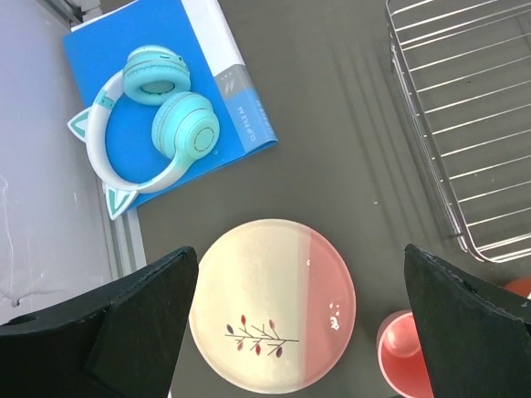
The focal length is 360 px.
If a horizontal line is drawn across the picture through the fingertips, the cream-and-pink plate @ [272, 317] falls below it.
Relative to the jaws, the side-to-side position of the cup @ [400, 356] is 12 centimetres right.
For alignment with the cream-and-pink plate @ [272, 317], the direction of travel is left.
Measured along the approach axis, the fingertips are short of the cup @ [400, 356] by 5 centimetres.
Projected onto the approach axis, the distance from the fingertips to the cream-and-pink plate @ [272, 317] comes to 10 centimetres.
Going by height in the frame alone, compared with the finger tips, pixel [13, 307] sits lower.
